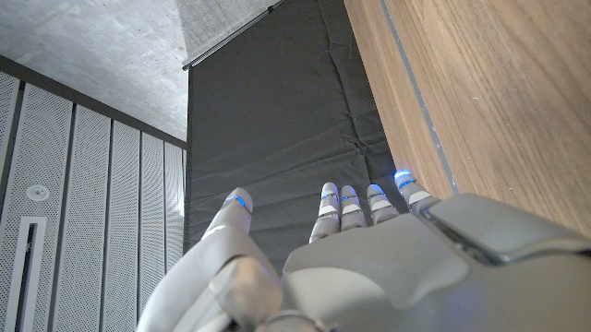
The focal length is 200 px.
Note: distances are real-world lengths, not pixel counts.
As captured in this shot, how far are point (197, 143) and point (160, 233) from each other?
0.90 meters

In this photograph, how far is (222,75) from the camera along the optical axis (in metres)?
1.04

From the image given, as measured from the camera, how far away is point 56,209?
100.9cm

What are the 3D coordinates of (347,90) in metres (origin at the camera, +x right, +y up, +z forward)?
(0.184, 0.283, 0.736)

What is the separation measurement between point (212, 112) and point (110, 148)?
855 millimetres

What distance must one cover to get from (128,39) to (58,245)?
3.244 ft

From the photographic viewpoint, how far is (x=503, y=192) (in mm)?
186

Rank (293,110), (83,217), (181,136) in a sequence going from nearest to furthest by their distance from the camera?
(293,110), (83,217), (181,136)

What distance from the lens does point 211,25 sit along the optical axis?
103.1 cm

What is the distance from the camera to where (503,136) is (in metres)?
0.17

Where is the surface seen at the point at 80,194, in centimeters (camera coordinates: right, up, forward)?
(-117.4, -9.0, 111.4)

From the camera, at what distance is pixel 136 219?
4.444ft

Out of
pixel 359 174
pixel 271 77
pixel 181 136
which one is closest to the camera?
pixel 359 174

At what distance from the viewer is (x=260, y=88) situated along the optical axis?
911mm

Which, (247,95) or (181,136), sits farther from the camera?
(181,136)

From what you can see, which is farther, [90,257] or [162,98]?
[162,98]

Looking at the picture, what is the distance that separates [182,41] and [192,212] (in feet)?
2.75

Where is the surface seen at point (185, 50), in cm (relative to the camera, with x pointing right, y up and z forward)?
(-61.2, 63.7, 112.4)

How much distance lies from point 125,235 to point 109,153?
0.49m

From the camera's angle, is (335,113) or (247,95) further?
(247,95)

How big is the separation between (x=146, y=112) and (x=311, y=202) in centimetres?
148.5

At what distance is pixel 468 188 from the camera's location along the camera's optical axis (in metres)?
0.24

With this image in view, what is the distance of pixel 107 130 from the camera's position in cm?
132.9
